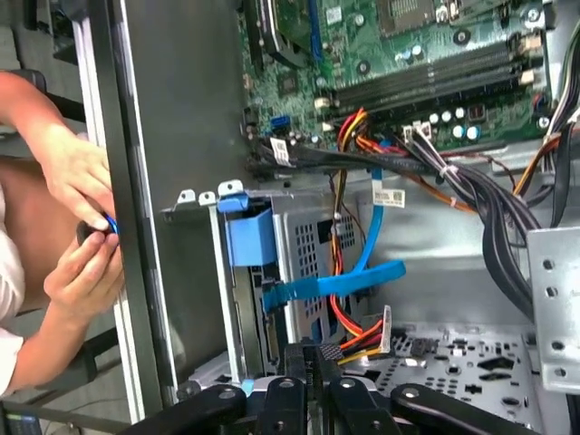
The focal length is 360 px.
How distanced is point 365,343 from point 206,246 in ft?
0.50

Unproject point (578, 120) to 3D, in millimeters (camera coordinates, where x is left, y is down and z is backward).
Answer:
(-143, -50, -175)

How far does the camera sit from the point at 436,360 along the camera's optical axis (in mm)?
257

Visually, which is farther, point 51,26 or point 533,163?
point 51,26

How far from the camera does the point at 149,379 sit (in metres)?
0.22

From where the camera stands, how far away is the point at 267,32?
0.858 ft

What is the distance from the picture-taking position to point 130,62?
0.22 m

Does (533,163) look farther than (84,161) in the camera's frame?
No

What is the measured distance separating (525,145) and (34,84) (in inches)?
30.06

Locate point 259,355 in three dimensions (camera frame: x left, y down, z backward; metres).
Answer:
(0.016, 0.077, -0.207)

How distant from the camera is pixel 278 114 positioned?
340mm

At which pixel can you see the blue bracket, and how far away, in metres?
(249, 237), 0.198 metres

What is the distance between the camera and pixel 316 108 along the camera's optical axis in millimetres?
304

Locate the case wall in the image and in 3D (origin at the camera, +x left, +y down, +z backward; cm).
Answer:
[155, 181], at (8.4, -2.5, -22.7)

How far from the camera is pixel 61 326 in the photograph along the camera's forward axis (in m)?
0.53

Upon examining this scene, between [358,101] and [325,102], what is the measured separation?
0.03 metres

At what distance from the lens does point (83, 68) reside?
0.51 m

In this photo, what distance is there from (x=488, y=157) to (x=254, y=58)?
0.22 metres

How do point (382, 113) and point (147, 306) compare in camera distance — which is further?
point (382, 113)
